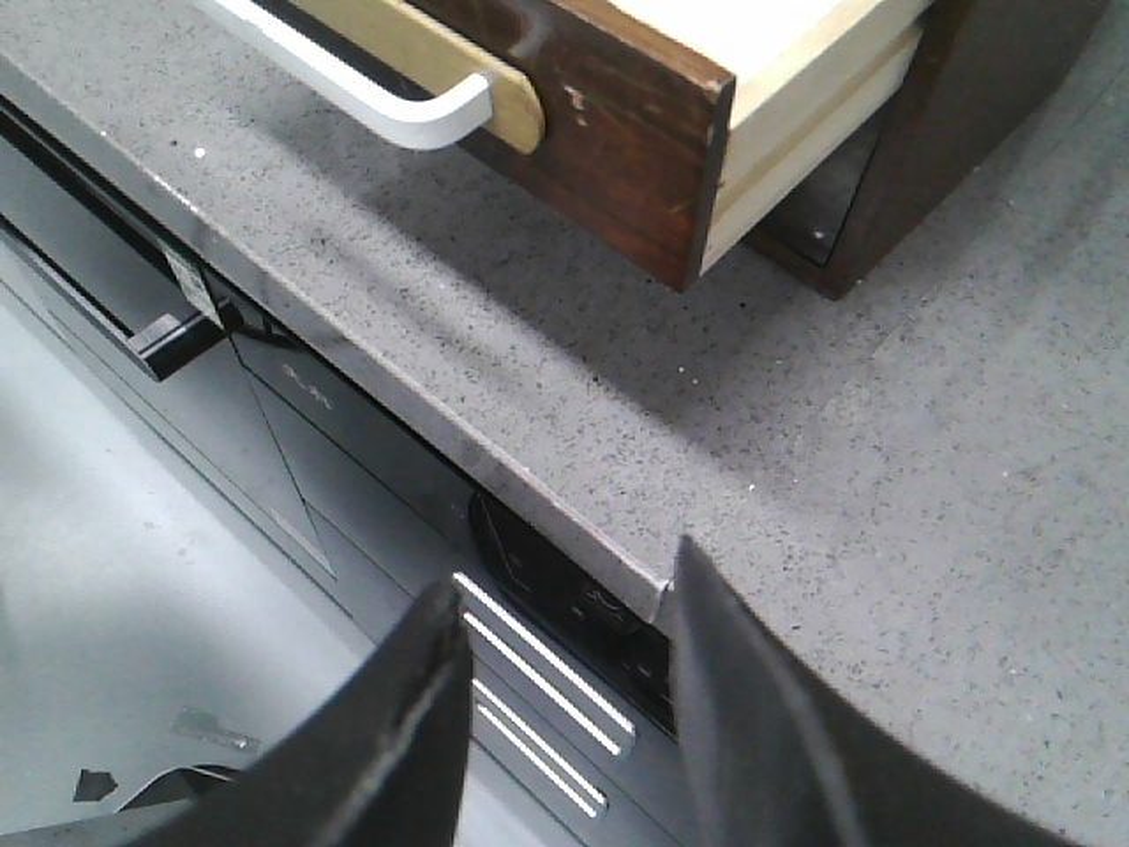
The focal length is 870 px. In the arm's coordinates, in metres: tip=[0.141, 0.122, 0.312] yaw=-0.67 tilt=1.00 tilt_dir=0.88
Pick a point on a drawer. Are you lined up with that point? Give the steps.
Drawer: at (664, 122)
Where the gripper would land, going straight down: below the picture
Error right in the picture ≈ 0.028 m
Error up in the picture ≈ 0.163 m
Picture right, in the arm's axes = (cos(yaw), sin(yaw)) = (cos(-0.67), sin(-0.67)) = (0.784, -0.621)
Picture up, in the arm's axes = (-sin(yaw), cos(yaw)) = (0.621, 0.784)
Move = error right × picture right + error up × picture up = 0.028 × (0.784, -0.621) + 0.163 × (0.621, 0.784) = (0.123, 0.110) m
New position = tip + move = (0.141, 0.122) + (0.123, 0.110) = (0.264, 0.232) m
Length of the move = √(0.123² + 0.110²) = 0.165 m
Lined up (within 0.02 m)? 0.165 ≥ 0.02, so no
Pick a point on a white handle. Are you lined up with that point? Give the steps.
White handle: at (417, 124)
Where the gripper would land, going straight down: below the picture
Error right in the picture ≈ -0.045 m
Error up in the picture ≈ 0.185 m
Picture right, in the arm's axes = (cos(yaw), sin(yaw)) = (cos(-0.67), sin(-0.67)) = (0.784, -0.621)
Picture up, in the arm's axes = (-sin(yaw), cos(yaw)) = (0.621, 0.784)
Move = error right × picture right + error up × picture up = -0.045 × (0.784, -0.621) + 0.185 × (0.621, 0.784) = (0.080, 0.173) m
New position = tip + move = (0.141, 0.122) + (0.080, 0.173) = (0.221, 0.295) m
Length of the move = √(0.080² + 0.173²) = 0.191 m
Lined up (within 0.02 m)? 0.191 ≥ 0.02, so no
